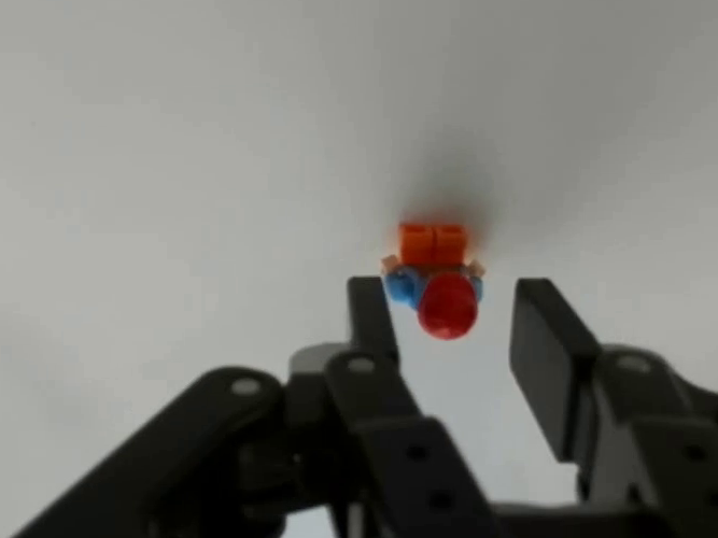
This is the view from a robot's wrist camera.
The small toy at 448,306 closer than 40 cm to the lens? yep
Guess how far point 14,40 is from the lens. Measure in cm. about 17.0 cm
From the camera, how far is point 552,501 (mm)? about 223 mm
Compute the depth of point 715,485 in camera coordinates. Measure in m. about 0.094 m
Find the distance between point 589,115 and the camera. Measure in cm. about 18.1 cm
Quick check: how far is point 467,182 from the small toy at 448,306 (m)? about 0.037 m
